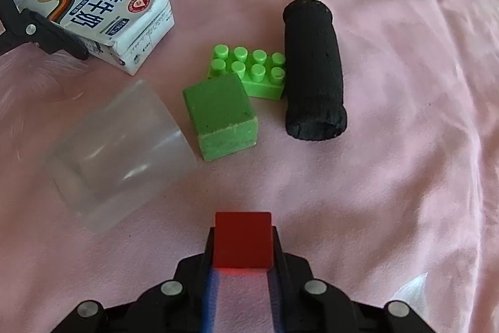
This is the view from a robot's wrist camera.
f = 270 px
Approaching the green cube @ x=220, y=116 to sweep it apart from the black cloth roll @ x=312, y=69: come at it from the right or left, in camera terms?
right
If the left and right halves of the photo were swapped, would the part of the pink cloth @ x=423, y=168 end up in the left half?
yes
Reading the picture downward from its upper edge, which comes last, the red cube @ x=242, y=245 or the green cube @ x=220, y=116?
the red cube
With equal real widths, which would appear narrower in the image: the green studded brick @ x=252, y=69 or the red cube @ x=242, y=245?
the green studded brick
